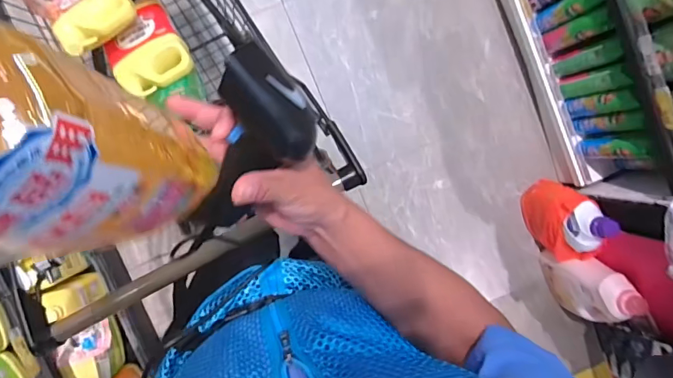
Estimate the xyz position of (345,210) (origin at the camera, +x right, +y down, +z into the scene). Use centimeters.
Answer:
(0.8, 2.0, 39.6)

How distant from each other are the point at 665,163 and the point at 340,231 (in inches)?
38.71

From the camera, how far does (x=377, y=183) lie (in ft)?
4.610

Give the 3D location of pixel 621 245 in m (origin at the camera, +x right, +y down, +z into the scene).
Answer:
(0.755, 0.150, 1.147)

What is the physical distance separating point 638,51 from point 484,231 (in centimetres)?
67.3

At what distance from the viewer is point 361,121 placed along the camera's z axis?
54.15 inches

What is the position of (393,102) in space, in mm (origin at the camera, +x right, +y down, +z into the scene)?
(182, -273, 1376)

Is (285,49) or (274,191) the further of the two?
(285,49)

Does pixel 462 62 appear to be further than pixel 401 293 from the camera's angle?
Yes

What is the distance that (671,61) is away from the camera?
0.908 meters

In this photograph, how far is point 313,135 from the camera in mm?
349

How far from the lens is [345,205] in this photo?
1.303 feet

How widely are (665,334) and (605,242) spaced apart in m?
0.283

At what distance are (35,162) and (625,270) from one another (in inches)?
54.95

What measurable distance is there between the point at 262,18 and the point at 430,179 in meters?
0.727

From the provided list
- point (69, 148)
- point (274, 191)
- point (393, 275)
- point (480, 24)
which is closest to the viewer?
point (69, 148)

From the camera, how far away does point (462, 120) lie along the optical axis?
4.601ft

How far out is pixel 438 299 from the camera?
0.420 m

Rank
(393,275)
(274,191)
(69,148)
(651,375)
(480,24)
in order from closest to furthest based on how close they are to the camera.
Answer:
(69,148) < (274,191) < (393,275) < (651,375) < (480,24)

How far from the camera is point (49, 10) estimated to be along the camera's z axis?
2.658ft

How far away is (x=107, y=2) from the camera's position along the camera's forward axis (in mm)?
756

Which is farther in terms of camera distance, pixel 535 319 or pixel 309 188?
pixel 535 319

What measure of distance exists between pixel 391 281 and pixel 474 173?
1.091 meters
